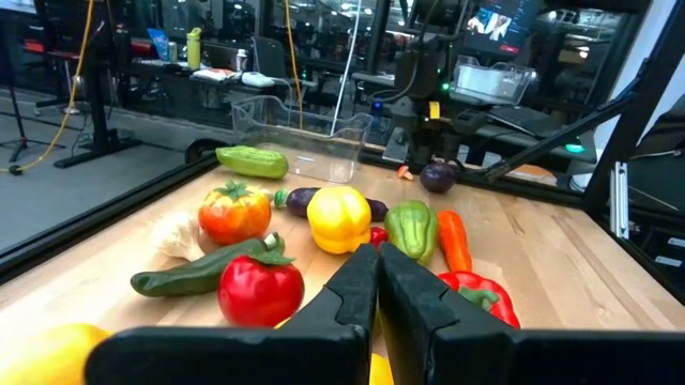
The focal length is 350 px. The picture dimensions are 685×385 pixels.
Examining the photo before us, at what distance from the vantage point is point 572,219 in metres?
0.654

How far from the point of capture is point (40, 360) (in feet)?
0.673

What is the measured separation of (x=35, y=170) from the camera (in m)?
2.325

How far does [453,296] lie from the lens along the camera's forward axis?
6.9 centimetres

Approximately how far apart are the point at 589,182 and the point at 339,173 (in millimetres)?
523

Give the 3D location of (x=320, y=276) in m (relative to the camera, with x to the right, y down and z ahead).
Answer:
(-0.028, 0.089, 0.386)

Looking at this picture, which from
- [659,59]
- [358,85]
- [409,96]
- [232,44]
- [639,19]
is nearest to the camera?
[409,96]

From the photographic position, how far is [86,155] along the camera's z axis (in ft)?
8.666

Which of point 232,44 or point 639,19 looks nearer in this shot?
point 232,44

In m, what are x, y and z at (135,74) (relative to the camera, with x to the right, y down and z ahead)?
(-1.257, -0.729, 2.050)

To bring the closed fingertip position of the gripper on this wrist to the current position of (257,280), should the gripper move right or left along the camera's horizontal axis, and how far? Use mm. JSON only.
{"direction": "left", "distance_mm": 82}

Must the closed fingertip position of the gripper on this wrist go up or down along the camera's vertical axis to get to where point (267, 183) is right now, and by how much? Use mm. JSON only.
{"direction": "up", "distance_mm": 41}

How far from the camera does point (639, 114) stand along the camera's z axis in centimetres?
63.1

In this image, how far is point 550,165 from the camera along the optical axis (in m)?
0.971

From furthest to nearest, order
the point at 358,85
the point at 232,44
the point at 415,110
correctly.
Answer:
the point at 232,44, the point at 358,85, the point at 415,110

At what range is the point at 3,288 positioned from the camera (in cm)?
30.3

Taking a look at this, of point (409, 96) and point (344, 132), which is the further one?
point (344, 132)

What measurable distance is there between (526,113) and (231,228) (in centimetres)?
115.0

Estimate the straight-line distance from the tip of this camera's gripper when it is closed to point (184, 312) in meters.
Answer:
0.266

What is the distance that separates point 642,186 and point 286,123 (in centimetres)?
102.8

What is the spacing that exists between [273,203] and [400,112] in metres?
0.245

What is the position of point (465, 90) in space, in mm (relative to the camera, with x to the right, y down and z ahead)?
(426, -378, 1232)

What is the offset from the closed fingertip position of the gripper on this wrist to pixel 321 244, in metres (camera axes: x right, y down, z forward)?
(-0.039, 0.039, 0.311)

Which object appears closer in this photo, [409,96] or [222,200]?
[222,200]

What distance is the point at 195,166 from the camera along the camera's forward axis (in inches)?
23.14

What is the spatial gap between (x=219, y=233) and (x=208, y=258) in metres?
0.056

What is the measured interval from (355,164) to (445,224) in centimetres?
22.3
